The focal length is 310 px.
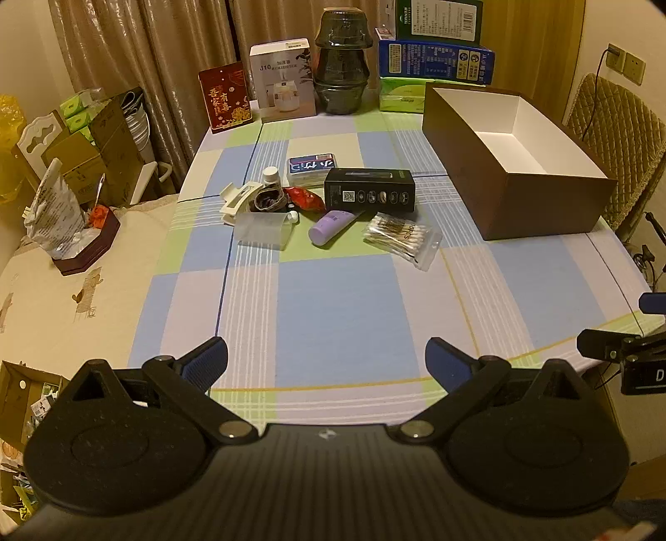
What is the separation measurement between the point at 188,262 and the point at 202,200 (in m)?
0.147

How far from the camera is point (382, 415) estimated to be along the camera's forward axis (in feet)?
0.890

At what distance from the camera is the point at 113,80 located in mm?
1240

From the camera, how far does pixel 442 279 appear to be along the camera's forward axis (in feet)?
1.216

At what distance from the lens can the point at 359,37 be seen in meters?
0.528

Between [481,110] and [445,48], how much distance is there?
0.547 ft

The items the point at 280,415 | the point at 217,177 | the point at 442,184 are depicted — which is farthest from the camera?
the point at 217,177

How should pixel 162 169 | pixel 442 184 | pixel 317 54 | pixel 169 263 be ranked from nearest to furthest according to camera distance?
pixel 169 263 < pixel 442 184 < pixel 317 54 < pixel 162 169

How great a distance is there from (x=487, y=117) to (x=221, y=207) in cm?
60.0

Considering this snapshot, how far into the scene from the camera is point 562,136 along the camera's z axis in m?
0.430

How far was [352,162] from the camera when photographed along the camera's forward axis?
0.551 metres

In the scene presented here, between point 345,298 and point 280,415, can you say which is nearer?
point 280,415

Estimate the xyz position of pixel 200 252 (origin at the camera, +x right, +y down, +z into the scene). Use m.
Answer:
(-0.187, -0.018, 0.432)

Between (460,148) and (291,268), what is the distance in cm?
32.5

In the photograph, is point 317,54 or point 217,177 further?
point 317,54

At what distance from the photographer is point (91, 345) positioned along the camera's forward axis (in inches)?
24.95

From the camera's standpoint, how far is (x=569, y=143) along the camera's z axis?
0.417m

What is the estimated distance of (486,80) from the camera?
22.82 inches

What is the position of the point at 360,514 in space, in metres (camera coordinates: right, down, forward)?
(0.005, 0.040, 0.038)

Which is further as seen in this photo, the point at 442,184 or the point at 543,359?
the point at 442,184

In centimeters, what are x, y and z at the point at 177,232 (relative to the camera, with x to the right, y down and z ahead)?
(-24.5, -5.4, 46.7)

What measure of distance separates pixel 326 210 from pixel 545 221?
34.1 cm

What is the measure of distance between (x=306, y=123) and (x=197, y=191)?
305 mm
